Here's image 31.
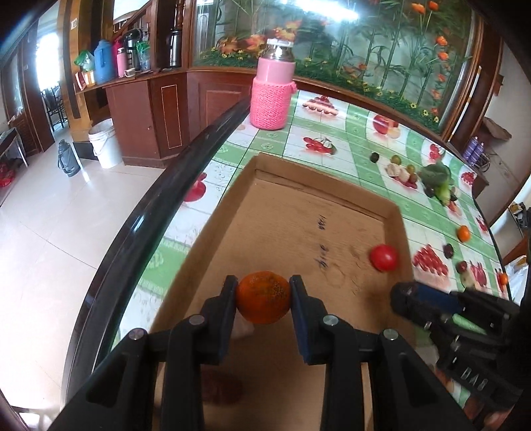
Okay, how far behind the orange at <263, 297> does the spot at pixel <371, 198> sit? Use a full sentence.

In this image, the spot at pixel <371, 198> is behind the orange at <263, 297> by roughly 13.4 cm.

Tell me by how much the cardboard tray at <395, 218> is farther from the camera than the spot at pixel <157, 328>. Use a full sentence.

Depth-wise, the cardboard tray at <395, 218> exceeds the spot at pixel <157, 328> by 11.0 cm.

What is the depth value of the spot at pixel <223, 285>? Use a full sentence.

Along the camera's viewing axis, the spot at pixel <223, 285> is 10.7 cm out.

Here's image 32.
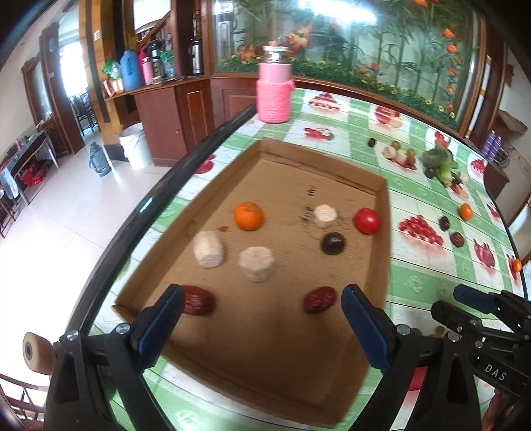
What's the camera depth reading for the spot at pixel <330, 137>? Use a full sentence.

The spot at pixel <330, 137> has a depth from the camera of 39.2 cm.

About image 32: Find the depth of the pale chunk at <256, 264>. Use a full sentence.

The depth of the pale chunk at <256, 264> is 17.6 cm.

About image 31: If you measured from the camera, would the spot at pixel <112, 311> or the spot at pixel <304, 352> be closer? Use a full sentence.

When the spot at pixel <112, 311> and the spot at pixel <304, 352> are compared by distance to the camera, the closer is the spot at pixel <304, 352>.

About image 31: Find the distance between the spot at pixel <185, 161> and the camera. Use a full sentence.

From where the picture was taken, the spot at pixel <185, 161> is about 27.4 cm away.

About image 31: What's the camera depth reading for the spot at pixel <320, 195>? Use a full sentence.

The spot at pixel <320, 195> sits 26.0 cm from the camera.

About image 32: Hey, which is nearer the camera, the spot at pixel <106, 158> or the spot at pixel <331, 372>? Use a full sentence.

Measured from the camera, the closer of the spot at pixel <106, 158> and the spot at pixel <331, 372> is the spot at pixel <331, 372>.

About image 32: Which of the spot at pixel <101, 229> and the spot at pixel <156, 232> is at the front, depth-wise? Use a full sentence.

In the comparison between the spot at pixel <101, 229> and the spot at pixel <156, 232>, the closer to the camera is the spot at pixel <156, 232>.

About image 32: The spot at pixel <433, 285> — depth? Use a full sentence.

By my estimate, the spot at pixel <433, 285> is 18.2 cm from the camera.

